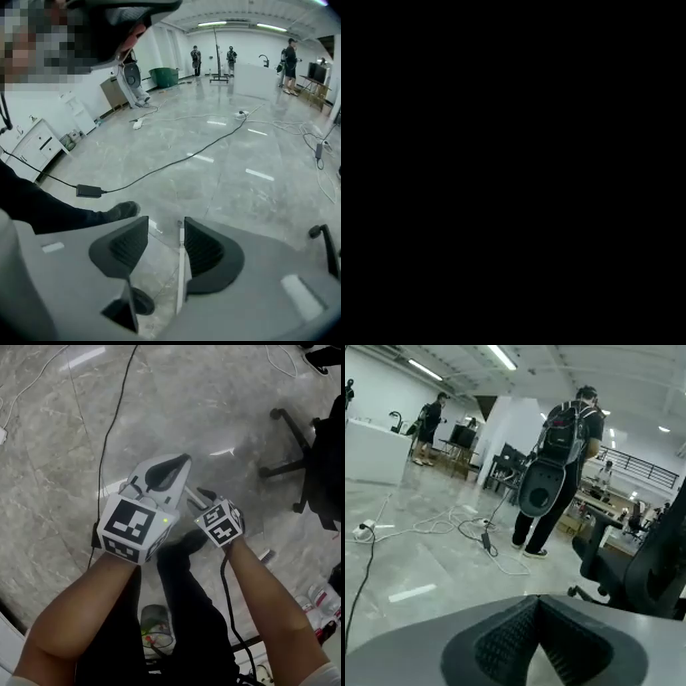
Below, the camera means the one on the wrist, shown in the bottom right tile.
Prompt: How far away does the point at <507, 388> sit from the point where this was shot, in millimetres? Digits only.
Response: 4092

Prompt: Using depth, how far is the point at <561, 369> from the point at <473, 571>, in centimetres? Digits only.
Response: 358.0

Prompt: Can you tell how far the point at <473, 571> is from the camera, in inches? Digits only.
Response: 40.6

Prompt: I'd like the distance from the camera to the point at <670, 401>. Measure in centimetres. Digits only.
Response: 176.0

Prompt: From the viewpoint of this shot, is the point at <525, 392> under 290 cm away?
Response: no

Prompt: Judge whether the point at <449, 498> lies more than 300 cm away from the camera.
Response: no

